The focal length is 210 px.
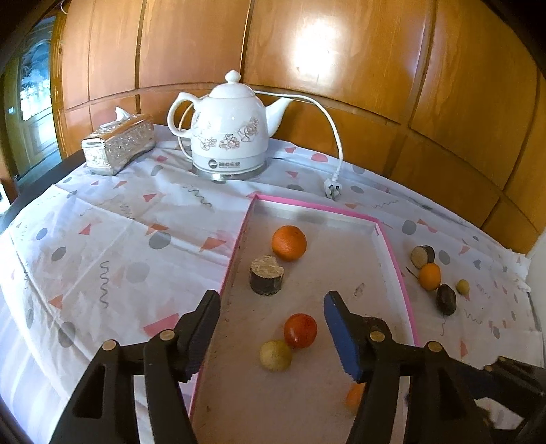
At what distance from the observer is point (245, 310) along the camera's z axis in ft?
0.616

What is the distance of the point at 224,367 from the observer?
5.73 inches

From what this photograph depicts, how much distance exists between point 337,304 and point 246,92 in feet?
1.162

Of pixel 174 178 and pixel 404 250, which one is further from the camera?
pixel 174 178

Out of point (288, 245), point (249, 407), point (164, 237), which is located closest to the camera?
point (249, 407)

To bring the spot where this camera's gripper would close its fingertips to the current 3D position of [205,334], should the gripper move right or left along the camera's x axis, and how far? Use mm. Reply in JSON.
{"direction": "left", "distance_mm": 29}

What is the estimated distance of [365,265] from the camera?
0.249 meters

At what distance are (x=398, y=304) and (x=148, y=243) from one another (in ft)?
1.002

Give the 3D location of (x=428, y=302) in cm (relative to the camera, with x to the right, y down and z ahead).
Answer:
(22.0, 9.1, 22.2)

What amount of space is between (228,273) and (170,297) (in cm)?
6.8

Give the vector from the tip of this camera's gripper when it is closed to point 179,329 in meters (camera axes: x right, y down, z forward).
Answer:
(-0.039, 0.004, -0.053)

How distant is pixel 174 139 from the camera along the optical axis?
1.551 ft

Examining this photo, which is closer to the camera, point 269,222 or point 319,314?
point 319,314

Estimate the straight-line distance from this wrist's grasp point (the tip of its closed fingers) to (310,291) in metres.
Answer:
0.094

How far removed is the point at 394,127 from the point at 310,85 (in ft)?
0.680

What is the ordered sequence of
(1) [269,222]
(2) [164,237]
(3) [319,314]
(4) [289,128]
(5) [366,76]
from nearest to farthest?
(3) [319,314] → (2) [164,237] → (1) [269,222] → (5) [366,76] → (4) [289,128]

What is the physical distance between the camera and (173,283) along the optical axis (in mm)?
200

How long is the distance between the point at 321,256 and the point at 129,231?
0.850 feet

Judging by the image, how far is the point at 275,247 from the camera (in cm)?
22.6

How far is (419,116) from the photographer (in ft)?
1.031

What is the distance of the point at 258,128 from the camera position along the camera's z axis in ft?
1.053

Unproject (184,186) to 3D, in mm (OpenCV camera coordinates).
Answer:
(-142, -85, 318)

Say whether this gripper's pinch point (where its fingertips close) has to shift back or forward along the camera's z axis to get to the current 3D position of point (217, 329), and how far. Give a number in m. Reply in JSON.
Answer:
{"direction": "forward", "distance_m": 0.039}

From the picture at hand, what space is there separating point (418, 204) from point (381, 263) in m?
0.298

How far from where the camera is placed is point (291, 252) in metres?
0.222

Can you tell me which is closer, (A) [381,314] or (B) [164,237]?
(A) [381,314]

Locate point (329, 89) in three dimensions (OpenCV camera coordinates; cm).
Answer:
(12.4, -31.4, 35.2)
